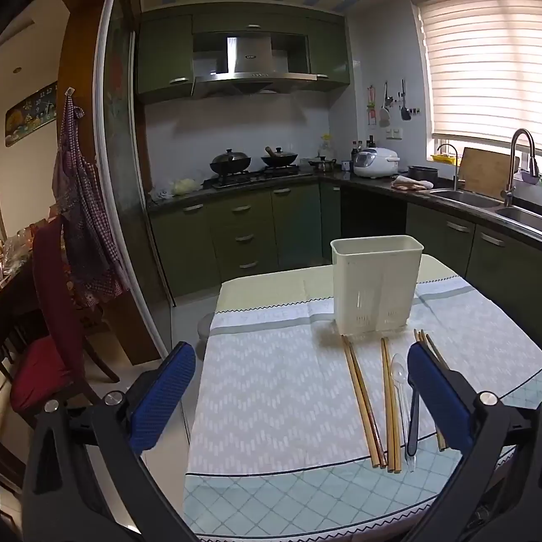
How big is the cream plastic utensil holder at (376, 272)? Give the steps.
Physical span ≈ 16.8 cm
Edges: (376, 236), (381, 330)
Span in the image = √((381 − 376)² + (330 − 236)²) = 94 px
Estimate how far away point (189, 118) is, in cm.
173.5
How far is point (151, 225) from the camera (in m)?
1.498
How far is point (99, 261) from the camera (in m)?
0.898
